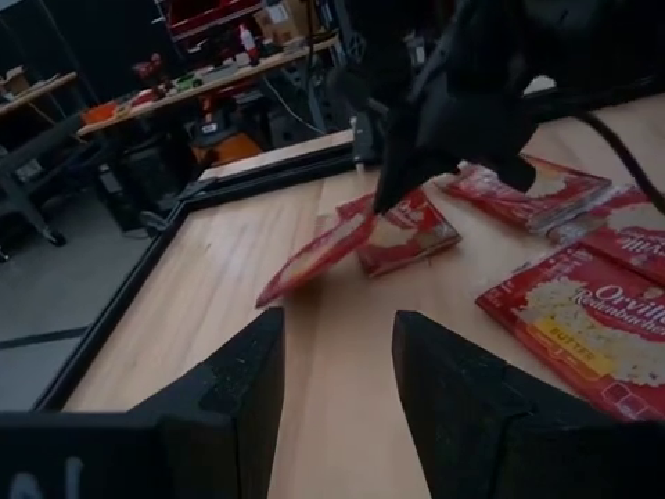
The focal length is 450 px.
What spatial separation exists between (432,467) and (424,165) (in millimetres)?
305

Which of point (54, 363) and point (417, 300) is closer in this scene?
point (417, 300)

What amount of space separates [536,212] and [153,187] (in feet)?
9.447

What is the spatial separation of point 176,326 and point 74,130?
3.647 metres

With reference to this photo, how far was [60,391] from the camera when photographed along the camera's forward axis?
44.6 cm

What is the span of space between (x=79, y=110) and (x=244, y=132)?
73.62 inches

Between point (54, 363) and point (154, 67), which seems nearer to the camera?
point (54, 363)

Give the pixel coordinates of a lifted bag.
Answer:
[323, 255]

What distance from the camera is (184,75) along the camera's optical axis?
315.4 centimetres

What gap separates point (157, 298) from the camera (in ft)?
1.856

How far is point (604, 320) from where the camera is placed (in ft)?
1.070

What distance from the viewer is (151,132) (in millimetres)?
2963

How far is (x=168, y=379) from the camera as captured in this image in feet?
1.422

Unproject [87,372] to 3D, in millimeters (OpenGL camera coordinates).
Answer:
(-272, -136, -479)

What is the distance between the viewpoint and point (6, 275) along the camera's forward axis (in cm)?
318.3

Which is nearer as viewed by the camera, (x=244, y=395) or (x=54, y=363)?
(x=244, y=395)

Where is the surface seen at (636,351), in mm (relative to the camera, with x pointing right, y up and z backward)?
(196, -66, -299)

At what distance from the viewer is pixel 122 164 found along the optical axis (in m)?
2.863
